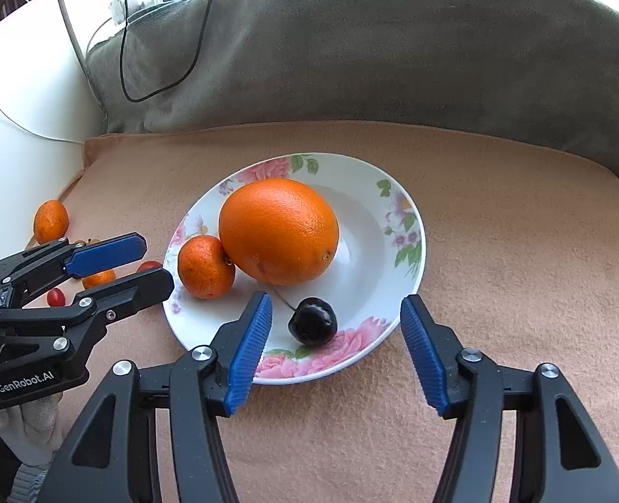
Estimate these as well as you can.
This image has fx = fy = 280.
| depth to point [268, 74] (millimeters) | 231 |
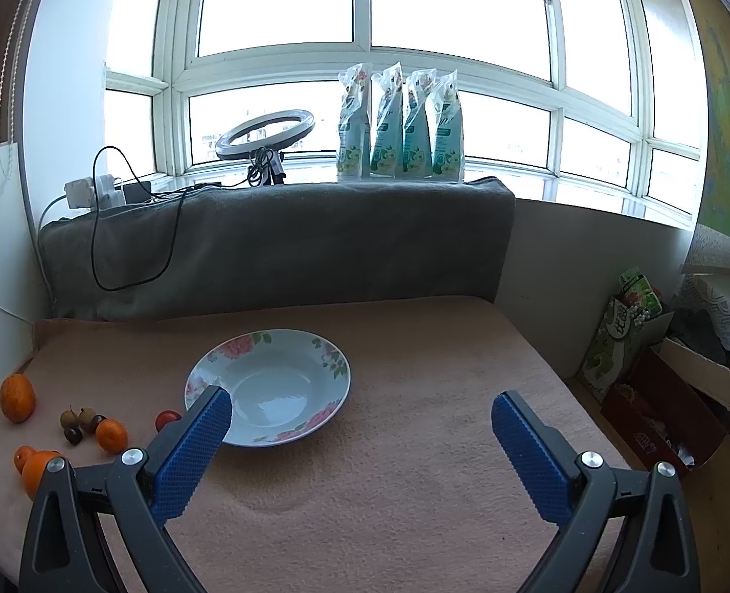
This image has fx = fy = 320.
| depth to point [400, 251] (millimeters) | 446 |
